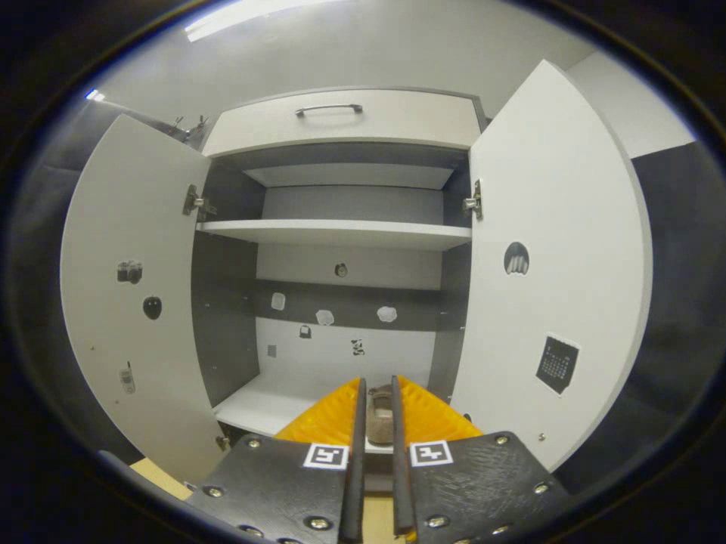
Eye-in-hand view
Estimate the camera's range to the surface at <372, 278>.
[A] 62.3 cm
[B] 127.1 cm
[C] 30.6 cm

[A]

Checking: how far is the surface at <501, 153> from my camera right now?
[A] 20.9 cm
[B] 83.4 cm
[C] 10.5 cm
[D] 41.8 cm

[A]

Please compare the surface at <477, 310> and the surface at <339, 403> and say which is nearer to the camera.
[A] the surface at <339, 403>
[B] the surface at <477, 310>

[A]

The surface at <373, 266> — depth?
[A] 102.0 cm
[B] 62.4 cm
[C] 38.2 cm
[D] 23.4 cm

[B]

How far off is the surface at <184, 214> from whoever took this picture?
[A] 52.5 cm
[B] 32.1 cm
[C] 19.6 cm
[D] 85.8 cm

[B]

